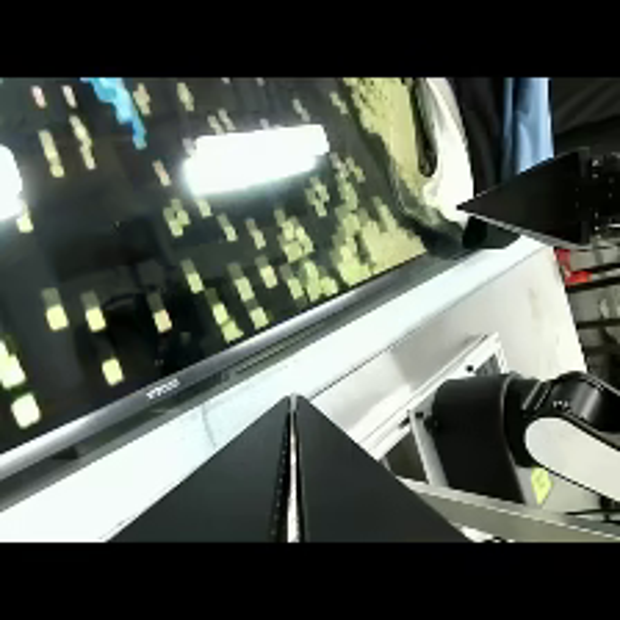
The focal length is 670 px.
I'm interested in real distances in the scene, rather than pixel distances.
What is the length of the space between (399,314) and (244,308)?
0.723 ft

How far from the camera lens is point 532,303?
97.8 cm

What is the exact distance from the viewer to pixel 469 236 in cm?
80.2

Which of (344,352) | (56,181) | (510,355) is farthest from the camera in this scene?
(510,355)

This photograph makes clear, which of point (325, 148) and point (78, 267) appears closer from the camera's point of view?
point (78, 267)

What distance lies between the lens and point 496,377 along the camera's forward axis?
635 millimetres

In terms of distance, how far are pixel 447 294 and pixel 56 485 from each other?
0.518 meters

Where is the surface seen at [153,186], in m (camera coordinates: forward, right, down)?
(0.471, -0.096, -0.095)

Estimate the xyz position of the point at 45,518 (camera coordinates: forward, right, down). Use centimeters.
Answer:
(37.4, -13.7, 11.2)

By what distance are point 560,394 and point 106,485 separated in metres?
0.385

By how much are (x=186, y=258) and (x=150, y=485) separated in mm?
163

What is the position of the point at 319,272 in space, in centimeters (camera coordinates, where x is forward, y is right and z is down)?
(60.4, 2.8, -4.4)

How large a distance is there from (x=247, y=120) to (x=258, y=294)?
0.489 feet

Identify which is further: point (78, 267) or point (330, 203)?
point (330, 203)

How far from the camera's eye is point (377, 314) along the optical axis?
2.151 feet

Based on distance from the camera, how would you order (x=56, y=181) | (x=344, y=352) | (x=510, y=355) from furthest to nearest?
(x=510, y=355), (x=344, y=352), (x=56, y=181)

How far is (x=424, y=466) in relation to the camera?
628mm

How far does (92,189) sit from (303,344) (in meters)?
0.223

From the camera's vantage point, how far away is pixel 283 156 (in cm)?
58.9

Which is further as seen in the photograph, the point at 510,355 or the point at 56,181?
the point at 510,355

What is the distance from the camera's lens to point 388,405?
2.056 ft

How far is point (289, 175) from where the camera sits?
1.941 feet

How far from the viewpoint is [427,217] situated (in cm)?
77.2
